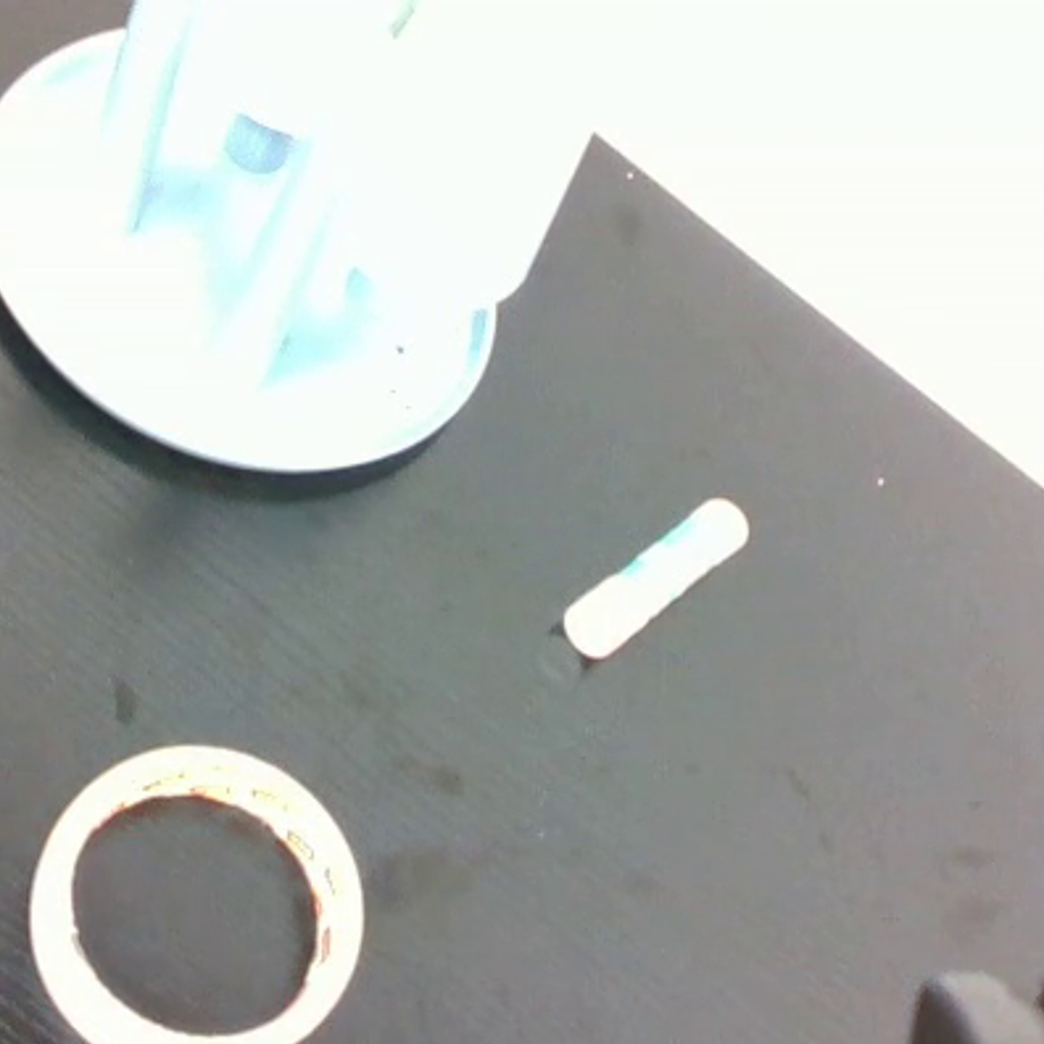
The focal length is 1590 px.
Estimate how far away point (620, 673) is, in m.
0.562
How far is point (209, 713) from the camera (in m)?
0.498
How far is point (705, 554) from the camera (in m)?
0.579
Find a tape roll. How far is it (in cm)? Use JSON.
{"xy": [233, 779], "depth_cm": 47.4}
